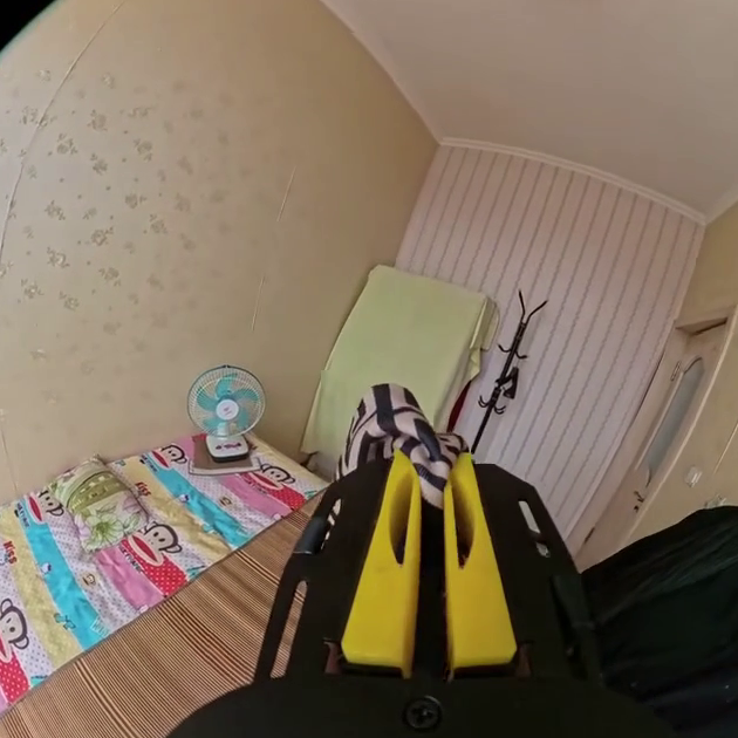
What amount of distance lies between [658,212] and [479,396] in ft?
7.176

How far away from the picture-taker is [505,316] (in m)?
2.402

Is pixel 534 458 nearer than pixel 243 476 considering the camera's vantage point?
No

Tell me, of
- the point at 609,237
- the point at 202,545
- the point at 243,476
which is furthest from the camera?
the point at 609,237

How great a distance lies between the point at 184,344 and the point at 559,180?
2.916 metres

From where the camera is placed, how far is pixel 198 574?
0.907 metres

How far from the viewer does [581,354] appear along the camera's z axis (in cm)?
211.6

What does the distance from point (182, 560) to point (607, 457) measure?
2.650 meters

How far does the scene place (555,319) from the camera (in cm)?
222.8

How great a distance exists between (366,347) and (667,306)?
233.3 cm

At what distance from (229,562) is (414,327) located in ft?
6.250

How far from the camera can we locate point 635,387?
190.8 centimetres

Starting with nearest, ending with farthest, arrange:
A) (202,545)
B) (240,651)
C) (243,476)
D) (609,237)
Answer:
(240,651) < (202,545) < (243,476) < (609,237)

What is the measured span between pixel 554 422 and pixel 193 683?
251.1 centimetres

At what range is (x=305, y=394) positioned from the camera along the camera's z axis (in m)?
2.509

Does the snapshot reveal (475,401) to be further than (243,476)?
Yes

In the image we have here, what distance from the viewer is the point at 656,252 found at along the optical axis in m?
1.899

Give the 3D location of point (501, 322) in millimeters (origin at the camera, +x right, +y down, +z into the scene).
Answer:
(991, -386, 2408)

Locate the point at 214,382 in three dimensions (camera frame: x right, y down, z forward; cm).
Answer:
(-73.0, 3.3, 151.7)

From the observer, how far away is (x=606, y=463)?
1950 mm

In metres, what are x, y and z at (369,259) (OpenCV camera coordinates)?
(-0.017, -0.883, 2.668)

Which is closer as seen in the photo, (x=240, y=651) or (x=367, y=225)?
(x=240, y=651)

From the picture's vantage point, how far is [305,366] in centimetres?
243.4
